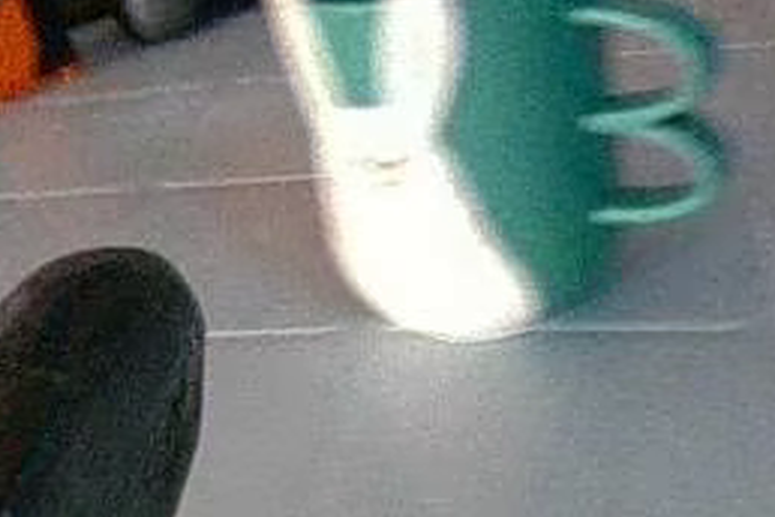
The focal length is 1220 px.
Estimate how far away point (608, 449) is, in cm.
25.6
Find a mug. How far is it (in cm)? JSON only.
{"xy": [437, 46], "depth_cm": 25.2}
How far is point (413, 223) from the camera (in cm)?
27.4
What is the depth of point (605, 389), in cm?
27.5
